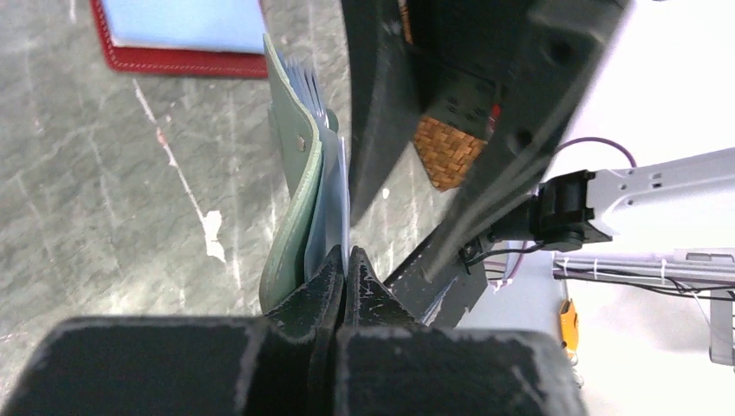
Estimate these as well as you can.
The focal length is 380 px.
<question>Tell me which of point (368, 22) and point (601, 351) sits nearer to the lens.</question>
<answer>Point (368, 22).</answer>
<question>Compared with point (194, 106), is point (393, 197) closer to the camera? Return a boolean.</question>
<answer>False</answer>
<question>Can you tell how far point (187, 198) is from the camera (meters)?</question>
<answer>0.221 m.</answer>
<question>What's the depth of point (498, 142) in this frame (meters)?</question>
<answer>0.137 m.</answer>
<question>Depth estimate for point (237, 266), please. (Unit: meters)</question>
<answer>0.245 m.</answer>
<question>Point (498, 142) is how far from point (237, 266) (meters)?</question>
<answer>0.182 m.</answer>
